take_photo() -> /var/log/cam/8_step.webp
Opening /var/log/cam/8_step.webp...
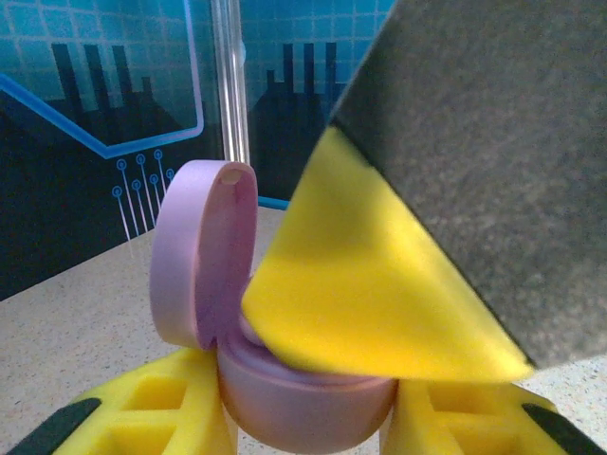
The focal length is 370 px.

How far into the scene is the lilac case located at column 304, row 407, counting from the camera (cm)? approximately 6.1 cm
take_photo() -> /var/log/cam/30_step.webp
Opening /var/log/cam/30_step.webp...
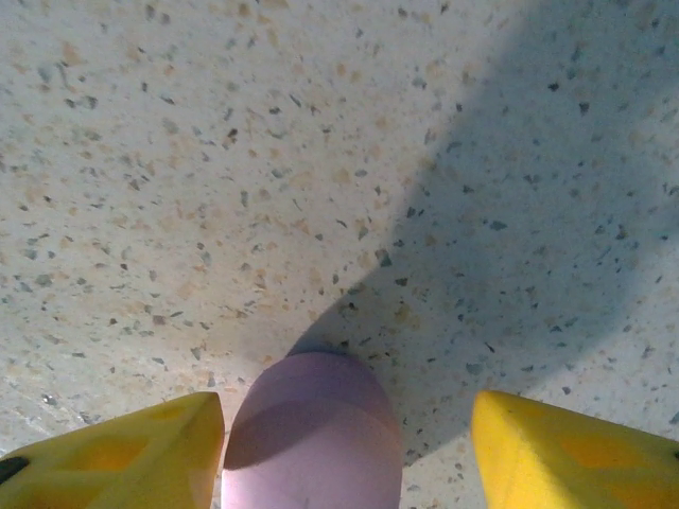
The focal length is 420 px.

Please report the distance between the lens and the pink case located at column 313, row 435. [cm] approximately 7.7 cm
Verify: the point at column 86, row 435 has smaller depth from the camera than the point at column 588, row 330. yes
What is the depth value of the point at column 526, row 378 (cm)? approximately 11.2 cm
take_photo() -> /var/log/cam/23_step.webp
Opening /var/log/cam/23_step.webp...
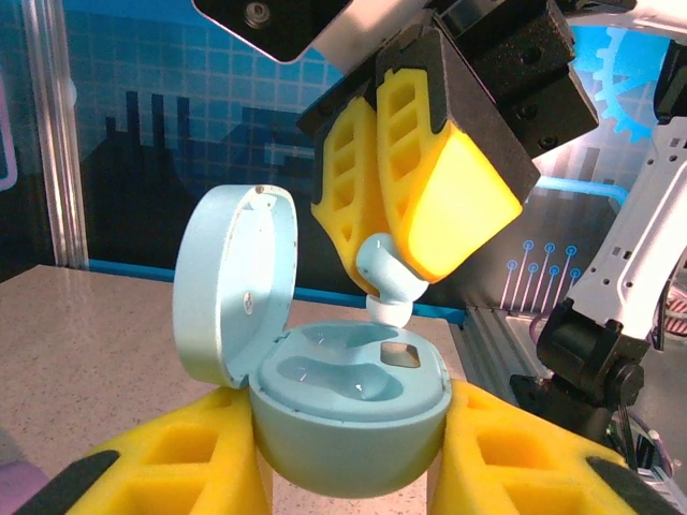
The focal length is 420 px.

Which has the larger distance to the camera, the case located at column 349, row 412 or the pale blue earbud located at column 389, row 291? the pale blue earbud
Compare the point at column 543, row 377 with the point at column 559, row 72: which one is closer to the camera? the point at column 559, row 72
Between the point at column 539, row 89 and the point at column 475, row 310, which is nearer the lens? the point at column 539, row 89
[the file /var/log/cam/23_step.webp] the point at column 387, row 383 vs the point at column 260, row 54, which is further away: the point at column 260, row 54
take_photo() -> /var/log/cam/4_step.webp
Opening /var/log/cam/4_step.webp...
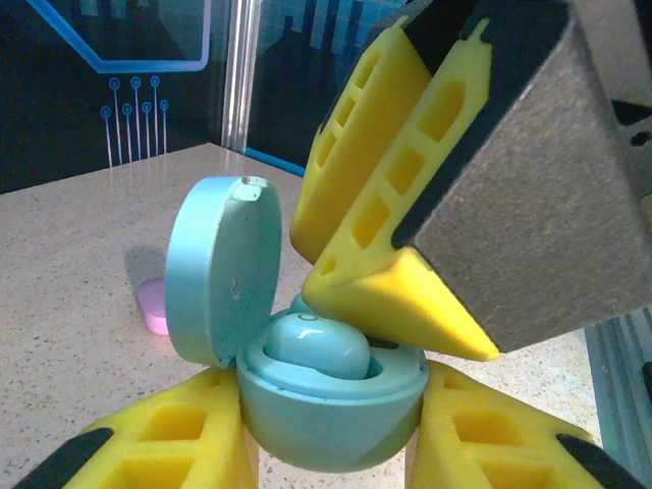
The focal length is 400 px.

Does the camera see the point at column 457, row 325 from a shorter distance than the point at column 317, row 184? yes
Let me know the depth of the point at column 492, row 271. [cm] approximately 6.1 cm
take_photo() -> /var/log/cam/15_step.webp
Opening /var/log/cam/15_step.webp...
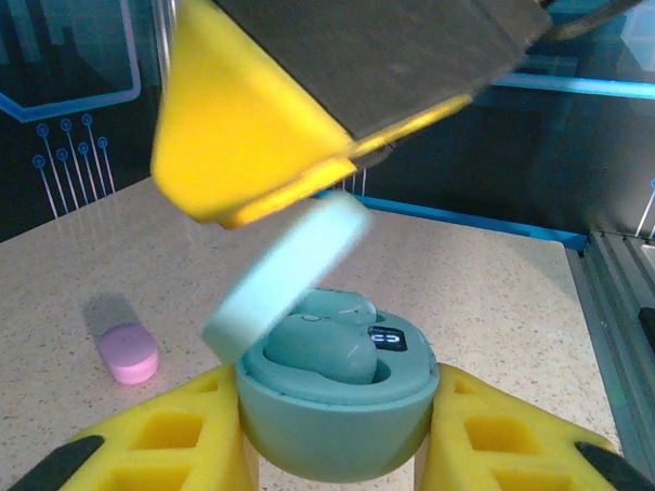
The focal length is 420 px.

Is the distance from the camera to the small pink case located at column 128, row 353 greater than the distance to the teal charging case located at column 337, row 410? yes
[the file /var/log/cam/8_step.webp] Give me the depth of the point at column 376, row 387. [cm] approximately 6.4 cm
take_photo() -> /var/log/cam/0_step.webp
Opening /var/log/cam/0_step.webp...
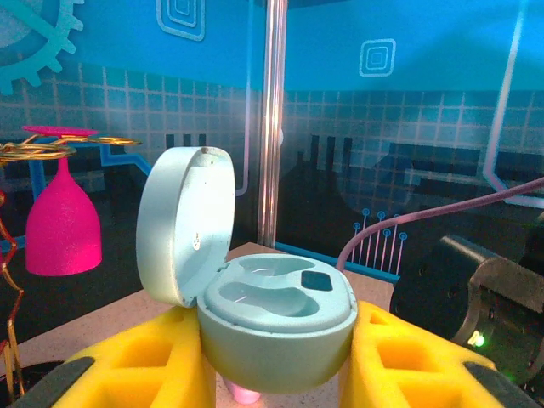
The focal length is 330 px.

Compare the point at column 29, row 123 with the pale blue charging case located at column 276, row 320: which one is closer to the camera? the pale blue charging case located at column 276, row 320
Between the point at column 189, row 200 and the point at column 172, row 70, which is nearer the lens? the point at column 189, row 200
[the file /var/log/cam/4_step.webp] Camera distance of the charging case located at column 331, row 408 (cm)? approximately 6.4 cm
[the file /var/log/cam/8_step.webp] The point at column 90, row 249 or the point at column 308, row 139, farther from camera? the point at column 308, row 139
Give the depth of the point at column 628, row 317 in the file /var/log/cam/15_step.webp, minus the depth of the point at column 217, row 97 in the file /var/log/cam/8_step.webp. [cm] -28.6 cm
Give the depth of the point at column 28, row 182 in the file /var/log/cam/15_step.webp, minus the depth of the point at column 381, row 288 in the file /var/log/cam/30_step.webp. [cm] 46.4 cm
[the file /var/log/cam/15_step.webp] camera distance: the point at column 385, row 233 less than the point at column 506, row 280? no
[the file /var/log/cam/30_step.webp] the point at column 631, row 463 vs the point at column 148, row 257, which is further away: the point at column 148, row 257
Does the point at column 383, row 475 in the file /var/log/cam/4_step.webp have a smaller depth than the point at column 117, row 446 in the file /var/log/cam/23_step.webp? no
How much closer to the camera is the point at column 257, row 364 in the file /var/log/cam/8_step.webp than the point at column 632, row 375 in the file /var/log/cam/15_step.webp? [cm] 31.9 cm
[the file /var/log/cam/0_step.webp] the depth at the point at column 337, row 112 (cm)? approximately 78.3 cm
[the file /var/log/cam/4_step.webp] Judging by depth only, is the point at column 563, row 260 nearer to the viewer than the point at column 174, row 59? yes
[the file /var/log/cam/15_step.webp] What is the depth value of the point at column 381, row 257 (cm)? approximately 54.7 cm
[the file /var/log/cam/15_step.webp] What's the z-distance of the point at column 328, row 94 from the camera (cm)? approximately 6.5 cm
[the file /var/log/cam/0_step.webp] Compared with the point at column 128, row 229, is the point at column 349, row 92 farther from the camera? yes
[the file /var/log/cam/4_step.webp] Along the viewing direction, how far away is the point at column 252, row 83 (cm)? approximately 78.1 cm
